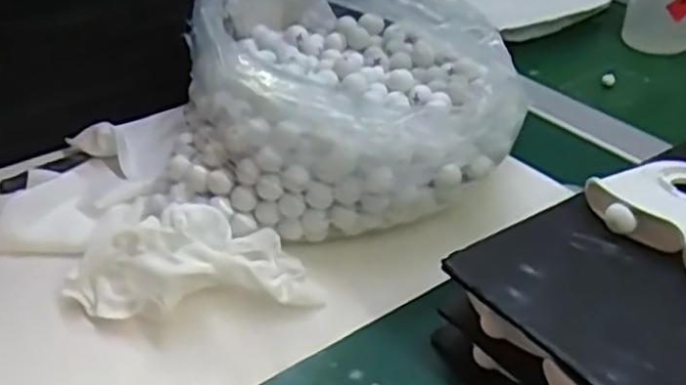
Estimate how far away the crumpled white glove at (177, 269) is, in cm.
43.0
